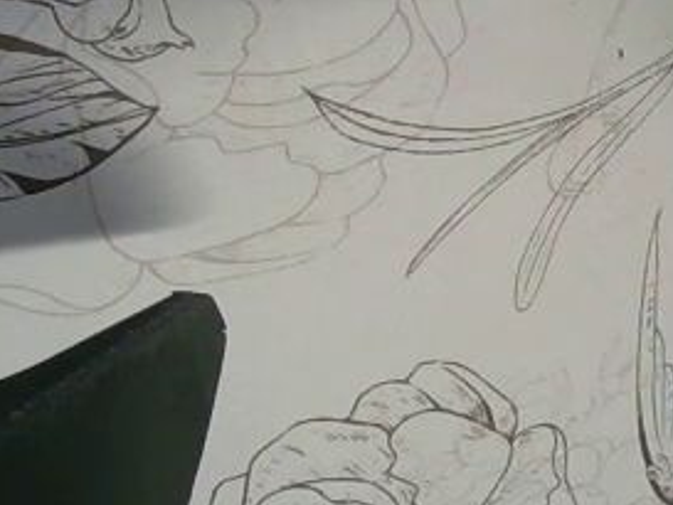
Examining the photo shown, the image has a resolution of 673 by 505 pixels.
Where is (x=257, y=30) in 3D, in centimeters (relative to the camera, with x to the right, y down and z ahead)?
(-1.2, -3.5, 15.6)

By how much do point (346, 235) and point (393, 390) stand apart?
0.045m

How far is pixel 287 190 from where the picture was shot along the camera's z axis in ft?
0.574

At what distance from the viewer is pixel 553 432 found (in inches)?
9.68

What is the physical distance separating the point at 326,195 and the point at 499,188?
3.7 cm

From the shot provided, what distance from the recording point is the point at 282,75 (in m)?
0.162

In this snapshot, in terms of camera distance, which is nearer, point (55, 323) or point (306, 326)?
point (55, 323)

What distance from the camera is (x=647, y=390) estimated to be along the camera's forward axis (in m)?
0.252

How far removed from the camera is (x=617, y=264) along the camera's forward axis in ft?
0.720

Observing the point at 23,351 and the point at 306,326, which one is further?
the point at 306,326

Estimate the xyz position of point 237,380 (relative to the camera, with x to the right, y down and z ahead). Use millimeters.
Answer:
(-18, 25, 195)

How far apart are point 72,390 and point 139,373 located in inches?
0.63

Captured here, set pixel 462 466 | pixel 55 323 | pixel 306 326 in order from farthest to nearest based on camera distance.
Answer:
pixel 462 466
pixel 306 326
pixel 55 323

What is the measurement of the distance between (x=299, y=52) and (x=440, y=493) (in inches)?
4.97

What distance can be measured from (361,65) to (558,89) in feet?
0.142

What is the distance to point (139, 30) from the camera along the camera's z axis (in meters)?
0.149

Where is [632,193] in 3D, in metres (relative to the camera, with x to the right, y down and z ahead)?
(0.066, -0.013, 0.208)

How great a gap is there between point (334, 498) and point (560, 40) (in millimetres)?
116

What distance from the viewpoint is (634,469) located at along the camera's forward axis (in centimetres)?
27.2

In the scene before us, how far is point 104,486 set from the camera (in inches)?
4.54

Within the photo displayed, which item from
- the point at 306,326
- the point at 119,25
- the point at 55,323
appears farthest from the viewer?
the point at 306,326

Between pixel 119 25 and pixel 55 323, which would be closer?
pixel 119 25

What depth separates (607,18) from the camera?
0.179 meters
